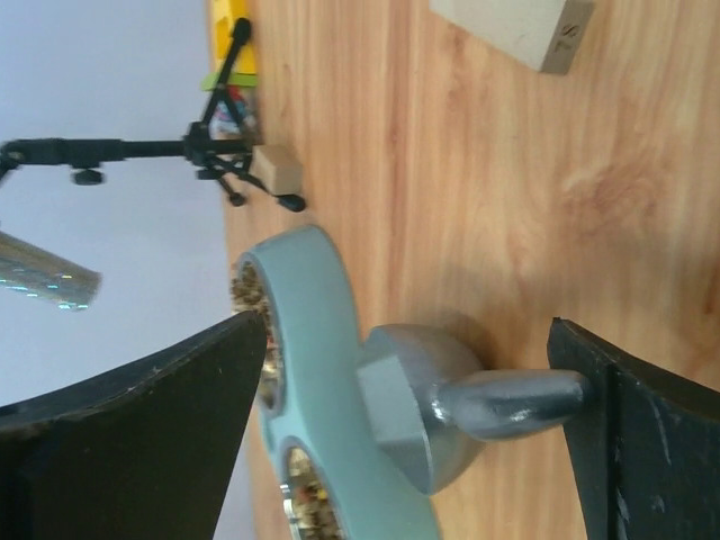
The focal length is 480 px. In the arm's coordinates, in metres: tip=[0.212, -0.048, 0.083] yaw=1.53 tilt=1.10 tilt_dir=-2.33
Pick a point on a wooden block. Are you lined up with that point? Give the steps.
Wooden block: pixel (278, 169)
Spot straight below the gripper: (564, 286)
Gap right in the image ≈ -0.268 m
Gap up in the image ≈ 0.036 m
Image right, in the arm's axes = (cos(yaw), sin(yaw)) = (cos(1.53), sin(1.53)) = (0.041, 0.999)
Image up, in the arm's axes = (-sin(yaw), cos(yaw)) = (-0.999, 0.041)
Move = gap right × image right + gap up × image up = -0.268 × (0.041, 0.999) + 0.036 × (-0.999, 0.041) = (-0.047, -0.266) m
Goal = tip + move = (0.212, -0.048) + (-0.047, -0.266) = (0.165, -0.314) m
Distance to move = √((-0.047)² + (-0.266)²) = 0.270 m
Lined up (within 0.02 m)? 0.270 ≥ 0.02, so no
